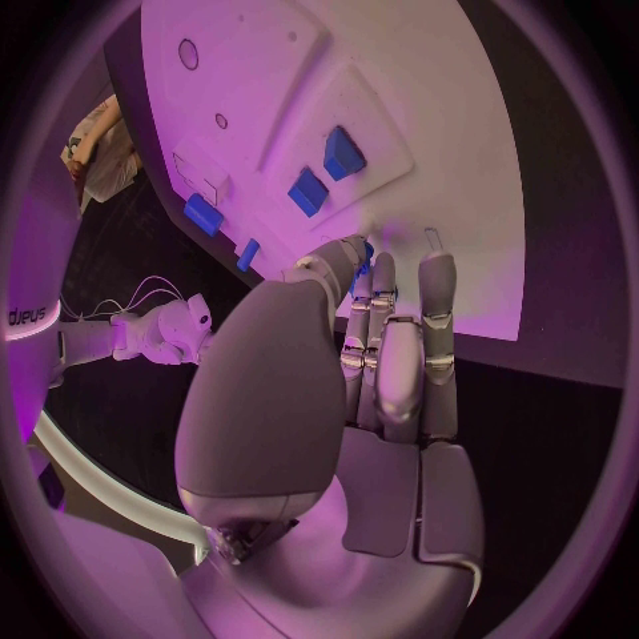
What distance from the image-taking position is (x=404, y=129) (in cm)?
6.3

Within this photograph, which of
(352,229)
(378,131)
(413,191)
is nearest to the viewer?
(378,131)

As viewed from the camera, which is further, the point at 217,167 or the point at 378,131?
the point at 217,167

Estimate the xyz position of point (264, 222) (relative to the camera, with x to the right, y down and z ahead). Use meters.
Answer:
(-0.072, -0.095, 0.202)

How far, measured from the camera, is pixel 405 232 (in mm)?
115

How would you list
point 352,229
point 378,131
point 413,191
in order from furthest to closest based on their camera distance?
point 352,229 > point 413,191 > point 378,131

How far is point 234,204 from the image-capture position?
0.197 metres

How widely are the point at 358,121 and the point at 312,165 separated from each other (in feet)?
0.137

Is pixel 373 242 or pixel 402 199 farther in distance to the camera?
pixel 373 242

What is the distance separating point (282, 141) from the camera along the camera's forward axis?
3.93 inches

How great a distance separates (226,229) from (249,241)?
98 millimetres

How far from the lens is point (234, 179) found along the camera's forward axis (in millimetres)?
154

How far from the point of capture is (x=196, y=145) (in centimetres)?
12.6

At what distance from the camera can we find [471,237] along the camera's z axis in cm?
8.5

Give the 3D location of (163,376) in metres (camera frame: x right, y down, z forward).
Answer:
(-0.871, 0.248, 0.734)

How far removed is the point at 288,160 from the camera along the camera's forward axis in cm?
10.4

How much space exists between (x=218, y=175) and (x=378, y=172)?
0.536ft

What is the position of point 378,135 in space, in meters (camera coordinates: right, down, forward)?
(0.027, -0.072, 0.067)

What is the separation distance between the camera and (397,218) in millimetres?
110

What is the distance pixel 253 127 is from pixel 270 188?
0.160ft

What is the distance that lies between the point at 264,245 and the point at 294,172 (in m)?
0.130

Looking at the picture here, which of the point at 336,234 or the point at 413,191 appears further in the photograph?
the point at 336,234

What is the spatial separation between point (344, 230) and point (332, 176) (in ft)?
0.230
